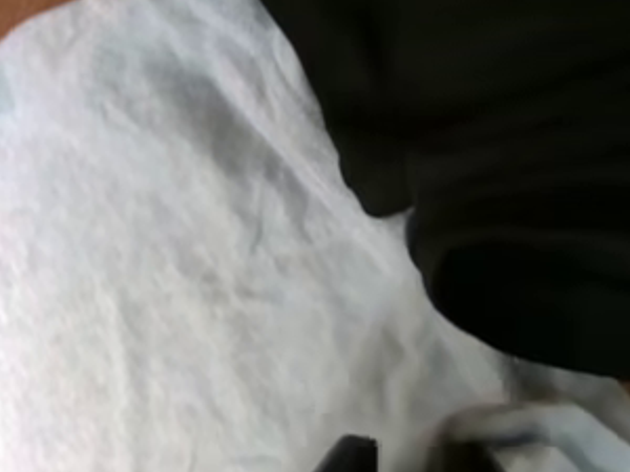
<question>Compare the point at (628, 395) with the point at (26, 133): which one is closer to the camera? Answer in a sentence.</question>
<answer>The point at (628, 395) is closer.</answer>
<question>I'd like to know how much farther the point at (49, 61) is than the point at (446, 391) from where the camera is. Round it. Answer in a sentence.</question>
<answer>Depth difference is 8 cm.</answer>
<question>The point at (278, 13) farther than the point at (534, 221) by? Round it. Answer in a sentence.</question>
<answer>The point at (278, 13) is 5 cm farther back.</answer>
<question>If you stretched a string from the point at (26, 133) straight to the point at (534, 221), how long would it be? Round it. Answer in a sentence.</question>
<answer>I'd say 23 cm.</answer>
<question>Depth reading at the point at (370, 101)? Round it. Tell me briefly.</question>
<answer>Looks like 18 cm.</answer>
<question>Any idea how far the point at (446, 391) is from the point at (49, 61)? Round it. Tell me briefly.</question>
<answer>roughly 18 cm</answer>
